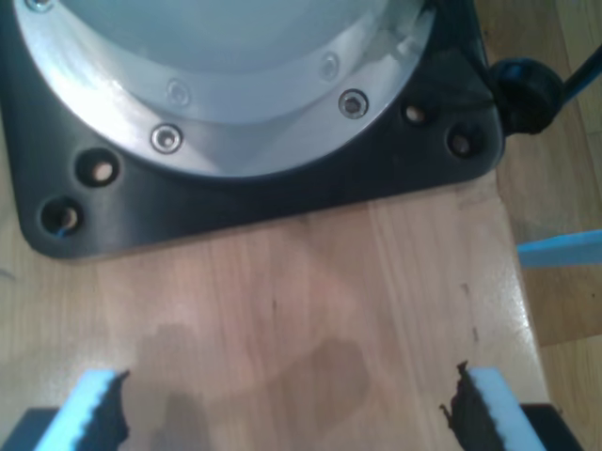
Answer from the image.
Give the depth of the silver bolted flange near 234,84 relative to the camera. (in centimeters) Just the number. 10.5
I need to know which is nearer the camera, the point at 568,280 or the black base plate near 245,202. black base plate near 245,202
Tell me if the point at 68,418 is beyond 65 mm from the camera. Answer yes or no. Yes
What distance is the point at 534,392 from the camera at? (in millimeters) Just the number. 175
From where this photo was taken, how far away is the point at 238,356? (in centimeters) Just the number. 17.1
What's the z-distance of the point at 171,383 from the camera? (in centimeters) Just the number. 16.9
